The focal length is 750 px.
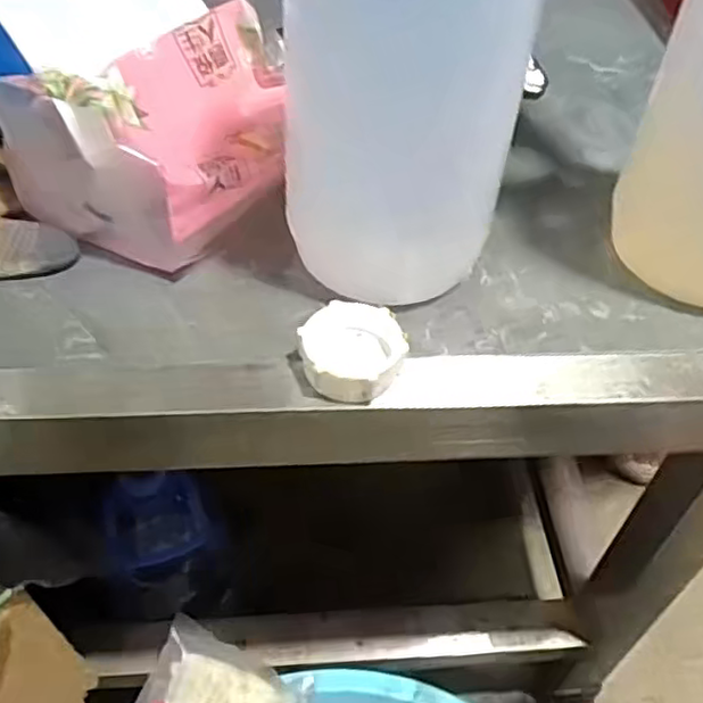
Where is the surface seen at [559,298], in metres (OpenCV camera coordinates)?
(0.091, -0.023, 0.328)

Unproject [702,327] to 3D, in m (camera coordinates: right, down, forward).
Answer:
(0.149, -0.010, 0.318)

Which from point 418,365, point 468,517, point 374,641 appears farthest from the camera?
point 468,517

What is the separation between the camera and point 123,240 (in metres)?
0.317

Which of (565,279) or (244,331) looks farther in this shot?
(565,279)

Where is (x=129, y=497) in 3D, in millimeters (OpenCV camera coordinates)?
(-146, 96, 492)

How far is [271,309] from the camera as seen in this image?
1.022 feet

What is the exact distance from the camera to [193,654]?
1.571 ft

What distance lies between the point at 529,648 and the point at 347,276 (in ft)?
1.206

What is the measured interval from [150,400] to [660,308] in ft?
0.709

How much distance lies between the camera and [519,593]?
71.9cm

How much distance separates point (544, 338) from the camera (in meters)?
0.310

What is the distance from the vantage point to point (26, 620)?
410 millimetres

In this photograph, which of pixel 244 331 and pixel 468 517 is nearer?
pixel 244 331

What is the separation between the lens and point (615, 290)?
1.088ft

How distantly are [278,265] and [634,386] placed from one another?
15.7cm

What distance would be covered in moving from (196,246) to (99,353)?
60 mm

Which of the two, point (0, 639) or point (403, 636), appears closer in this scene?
point (0, 639)

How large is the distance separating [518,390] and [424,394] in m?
0.036

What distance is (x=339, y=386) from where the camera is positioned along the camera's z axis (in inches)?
10.87

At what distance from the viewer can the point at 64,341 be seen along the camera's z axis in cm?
29.5

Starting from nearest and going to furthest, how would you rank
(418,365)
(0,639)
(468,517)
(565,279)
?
(418,365) < (565,279) < (0,639) < (468,517)

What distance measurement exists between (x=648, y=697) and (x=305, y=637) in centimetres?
32.6
